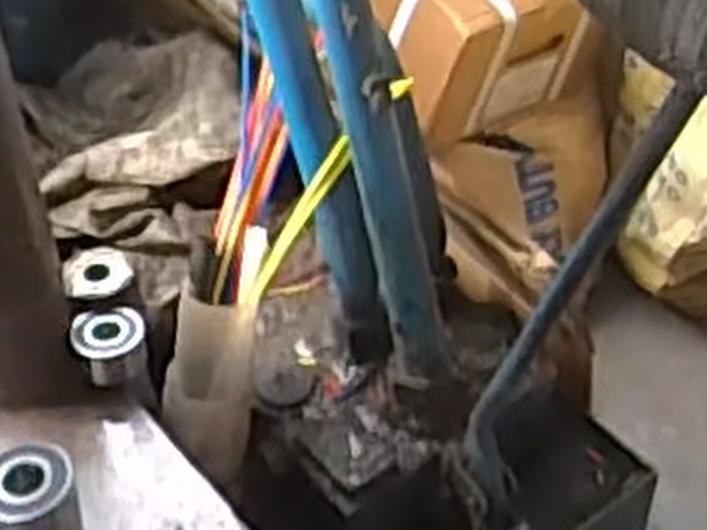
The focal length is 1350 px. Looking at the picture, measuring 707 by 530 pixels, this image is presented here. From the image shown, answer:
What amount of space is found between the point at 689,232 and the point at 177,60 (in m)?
0.45

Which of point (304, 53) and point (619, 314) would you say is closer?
point (304, 53)

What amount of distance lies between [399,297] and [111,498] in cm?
18.1

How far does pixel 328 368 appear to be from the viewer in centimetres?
81.6

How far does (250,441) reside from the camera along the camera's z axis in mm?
786

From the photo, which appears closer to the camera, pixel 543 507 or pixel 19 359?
pixel 19 359

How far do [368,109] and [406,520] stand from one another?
12.31 inches

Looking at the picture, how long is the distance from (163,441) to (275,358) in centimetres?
16.6

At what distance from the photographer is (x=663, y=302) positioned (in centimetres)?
128.8

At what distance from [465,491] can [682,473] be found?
48.0cm

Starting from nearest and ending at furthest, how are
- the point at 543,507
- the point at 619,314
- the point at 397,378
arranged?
the point at 397,378
the point at 543,507
the point at 619,314

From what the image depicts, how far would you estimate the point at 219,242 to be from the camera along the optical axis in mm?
755

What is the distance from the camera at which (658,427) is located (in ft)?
4.09

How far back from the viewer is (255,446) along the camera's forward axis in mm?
789

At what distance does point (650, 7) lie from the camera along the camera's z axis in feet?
1.19

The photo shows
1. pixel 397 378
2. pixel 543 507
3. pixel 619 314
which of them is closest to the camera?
pixel 397 378

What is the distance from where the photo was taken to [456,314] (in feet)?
2.76

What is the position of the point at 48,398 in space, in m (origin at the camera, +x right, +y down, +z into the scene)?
(-0.151, 0.067, 0.694)

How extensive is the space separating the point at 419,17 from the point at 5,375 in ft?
1.77

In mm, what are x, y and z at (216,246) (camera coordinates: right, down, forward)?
(-75, -10, 756)

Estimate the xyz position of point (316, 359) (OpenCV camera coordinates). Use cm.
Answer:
(-2.2, 5.7, 82.1)

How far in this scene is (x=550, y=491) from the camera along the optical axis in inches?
34.27

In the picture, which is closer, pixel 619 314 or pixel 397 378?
pixel 397 378
